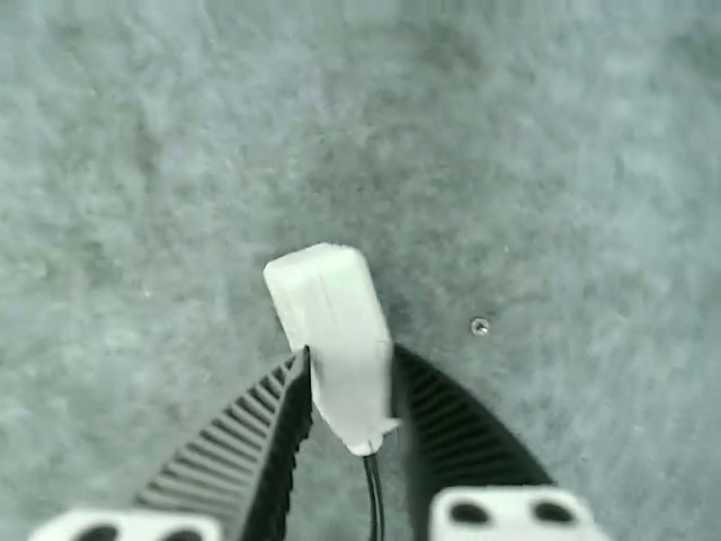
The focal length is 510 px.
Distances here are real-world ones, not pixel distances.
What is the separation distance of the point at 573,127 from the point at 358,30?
65 mm

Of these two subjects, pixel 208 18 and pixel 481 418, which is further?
pixel 208 18

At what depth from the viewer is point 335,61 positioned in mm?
134

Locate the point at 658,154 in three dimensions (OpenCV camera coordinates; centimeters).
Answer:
(8.9, -3.2, 14.8)

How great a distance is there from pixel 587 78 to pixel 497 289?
6.3cm

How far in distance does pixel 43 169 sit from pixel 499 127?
0.119m

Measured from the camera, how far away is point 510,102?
0.463 feet

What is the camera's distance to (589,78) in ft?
0.466

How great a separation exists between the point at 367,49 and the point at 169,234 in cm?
7.1

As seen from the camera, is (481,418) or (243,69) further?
(243,69)

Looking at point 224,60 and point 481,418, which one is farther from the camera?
point 224,60

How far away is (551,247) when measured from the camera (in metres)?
0.147

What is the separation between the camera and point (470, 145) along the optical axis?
0.141m

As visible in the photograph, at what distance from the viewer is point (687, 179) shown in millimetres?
150

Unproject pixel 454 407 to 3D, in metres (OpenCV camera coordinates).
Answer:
(0.020, 0.027, 0.097)

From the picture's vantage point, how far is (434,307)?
0.476ft

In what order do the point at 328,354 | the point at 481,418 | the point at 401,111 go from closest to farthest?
the point at 481,418, the point at 328,354, the point at 401,111

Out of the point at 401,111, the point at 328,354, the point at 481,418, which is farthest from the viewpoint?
the point at 401,111

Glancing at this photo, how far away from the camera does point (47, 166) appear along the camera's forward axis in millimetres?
128

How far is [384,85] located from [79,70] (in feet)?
0.249

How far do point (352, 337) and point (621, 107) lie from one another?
0.331ft

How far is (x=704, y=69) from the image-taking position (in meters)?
0.144

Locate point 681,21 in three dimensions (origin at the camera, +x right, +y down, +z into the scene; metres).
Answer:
(0.091, -0.067, 0.141)
